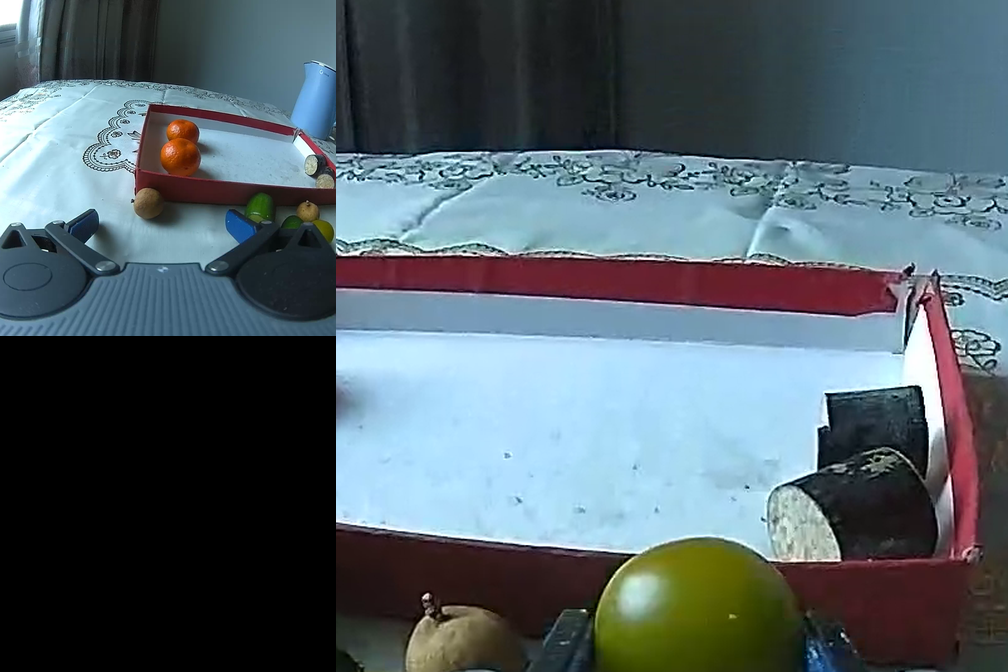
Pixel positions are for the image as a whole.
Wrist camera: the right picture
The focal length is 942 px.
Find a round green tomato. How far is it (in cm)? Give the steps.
Location: (699, 636)
Opposite edges: (596, 636), (801, 636)
Size in pixels = 801 - 596 = 205 px
Actual size ≈ 2.9 cm
Depth = focal length * actual size / size in pixels = 942 * 2.9 / 205 = 13.3 cm
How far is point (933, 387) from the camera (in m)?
0.319
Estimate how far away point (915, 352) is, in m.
0.362
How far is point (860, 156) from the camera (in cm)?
125.3
